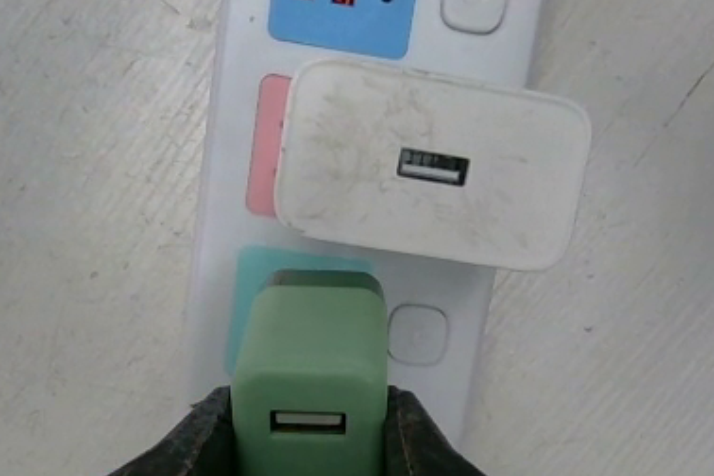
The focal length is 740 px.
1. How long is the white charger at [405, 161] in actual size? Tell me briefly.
About 0.053 m.
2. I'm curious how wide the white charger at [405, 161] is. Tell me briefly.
Just about 0.031 m.
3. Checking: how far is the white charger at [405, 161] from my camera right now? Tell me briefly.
Looks like 0.130 m.
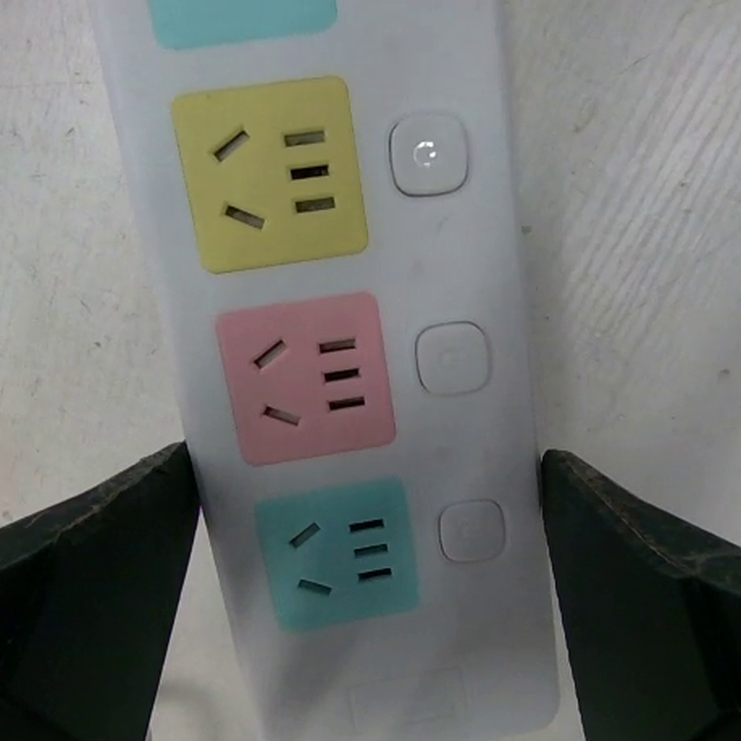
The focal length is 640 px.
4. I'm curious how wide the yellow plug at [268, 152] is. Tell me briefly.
Just about 0.033 m.
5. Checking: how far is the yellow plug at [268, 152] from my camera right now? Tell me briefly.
Looks like 0.121 m.
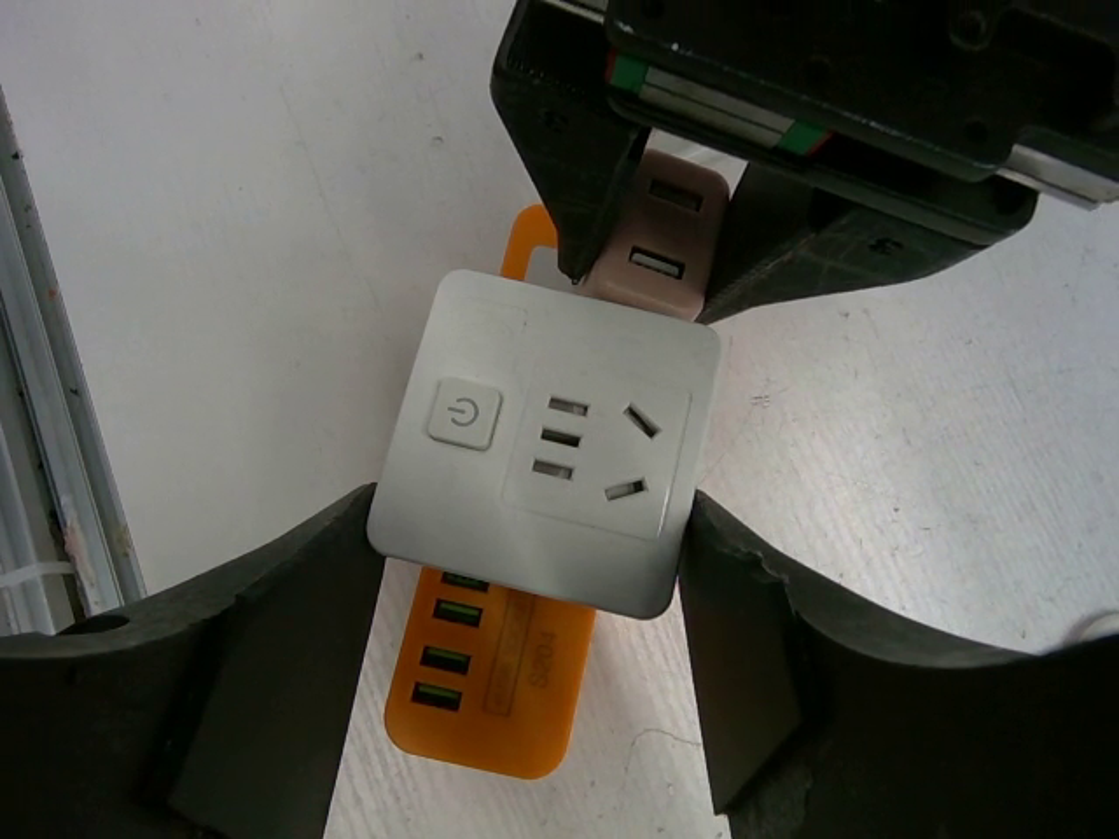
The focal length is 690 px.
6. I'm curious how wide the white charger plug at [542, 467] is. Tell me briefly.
Just about 0.057 m.
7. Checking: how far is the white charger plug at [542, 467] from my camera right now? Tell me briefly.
Looks like 0.129 m.
